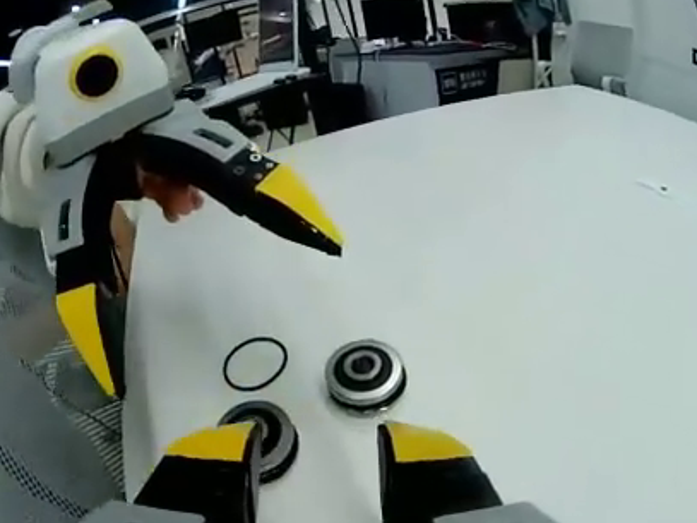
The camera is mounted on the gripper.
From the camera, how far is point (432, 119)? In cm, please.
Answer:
62.4 cm
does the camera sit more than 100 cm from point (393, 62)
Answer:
Yes
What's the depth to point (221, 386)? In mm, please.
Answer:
209 mm
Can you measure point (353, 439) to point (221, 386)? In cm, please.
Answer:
9.1 cm
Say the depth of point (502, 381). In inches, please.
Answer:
7.3 in
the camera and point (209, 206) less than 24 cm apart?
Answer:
No
